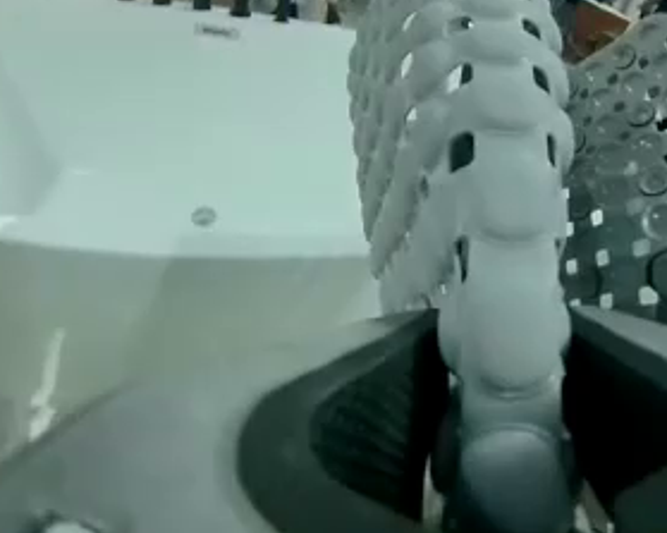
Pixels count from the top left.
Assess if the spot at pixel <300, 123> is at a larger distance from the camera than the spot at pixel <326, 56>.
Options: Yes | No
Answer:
No
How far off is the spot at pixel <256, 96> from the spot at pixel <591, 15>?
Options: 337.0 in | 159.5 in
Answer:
159.5 in
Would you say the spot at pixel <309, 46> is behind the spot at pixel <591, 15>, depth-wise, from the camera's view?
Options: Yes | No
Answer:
No
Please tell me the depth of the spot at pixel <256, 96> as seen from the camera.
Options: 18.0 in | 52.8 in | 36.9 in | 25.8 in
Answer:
25.8 in
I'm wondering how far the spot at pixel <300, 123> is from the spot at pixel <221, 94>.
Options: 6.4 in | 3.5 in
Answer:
6.4 in
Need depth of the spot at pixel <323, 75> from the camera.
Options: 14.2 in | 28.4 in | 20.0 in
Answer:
28.4 in
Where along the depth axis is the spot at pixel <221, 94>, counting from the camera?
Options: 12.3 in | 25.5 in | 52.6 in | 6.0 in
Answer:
25.5 in
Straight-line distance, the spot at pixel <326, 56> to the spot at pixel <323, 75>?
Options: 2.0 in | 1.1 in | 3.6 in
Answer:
3.6 in
